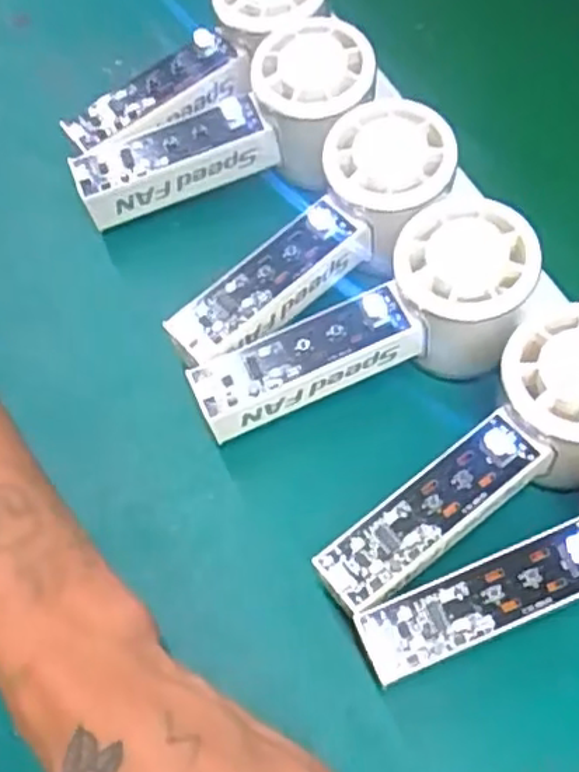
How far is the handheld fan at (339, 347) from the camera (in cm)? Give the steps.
Endpoints: (219, 444), (533, 230)
Actual span ≈ 16.3 cm
Span in pixels = √((533 − 219)² + (444 − 230)²) = 380 px
Focal length ≈ 790 px
Depth = focal length × actual span ÷ span in pixels = 790 × 16.3 ÷ 380 = 33.9 cm
